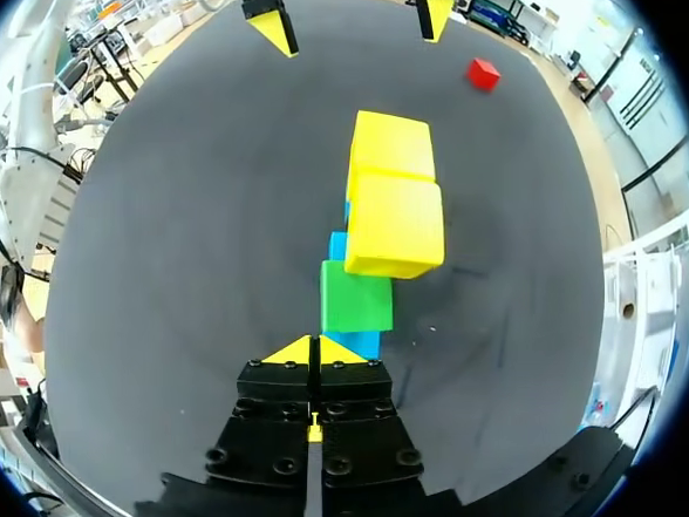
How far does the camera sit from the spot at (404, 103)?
roughly 20.2 centimetres
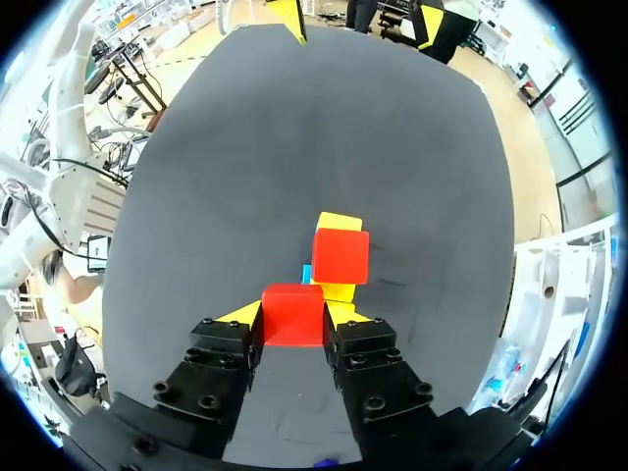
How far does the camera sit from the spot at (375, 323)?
roughly 8.2 centimetres
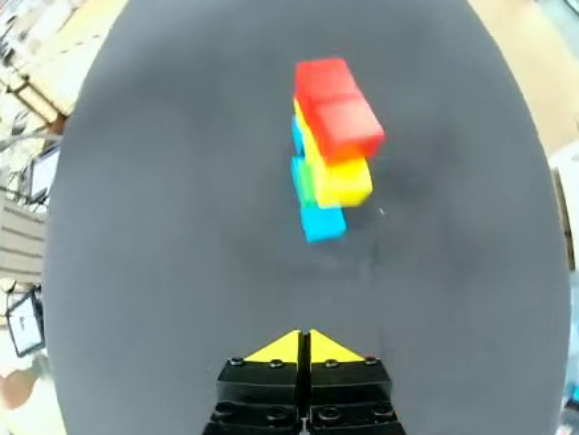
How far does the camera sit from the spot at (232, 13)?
roughly 32.6 centimetres
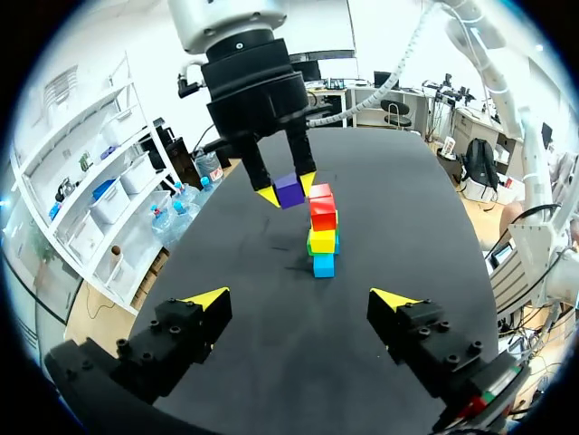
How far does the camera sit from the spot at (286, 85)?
roughly 9.8 centimetres
